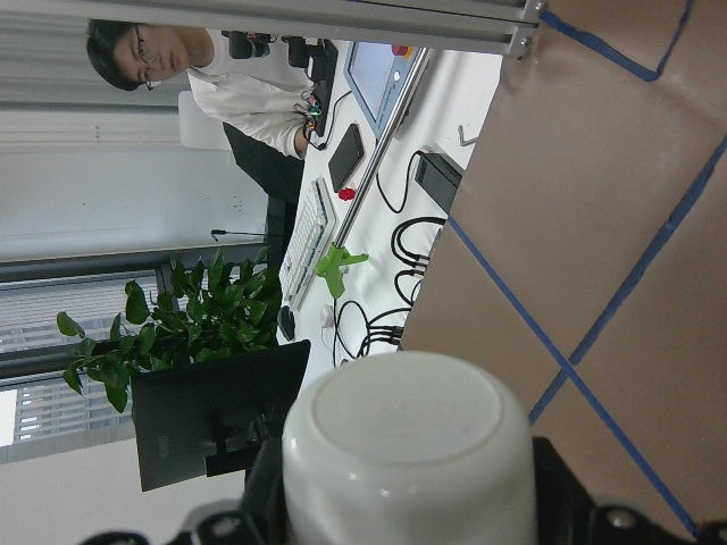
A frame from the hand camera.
Okay, how far behind point (601, 135) does point (489, 201) sit? Answer in a sentence.
The depth offset of point (489, 201) relative to point (601, 135) is 13.7 cm.
Okay, how far behind point (662, 484) does point (126, 131) sit? Answer in a sentence.
The depth offset of point (126, 131) relative to point (662, 484) is 274.6 cm.
Okay, how far behind point (591, 436) does point (265, 365) sit? Answer in a sentence.
The depth offset of point (265, 365) relative to point (591, 436) is 48.6 cm.
What distance is point (590, 499) from the camera at? Answer in a sentence.
The distance between the camera and point (590, 499) comes out to 11.7 cm.
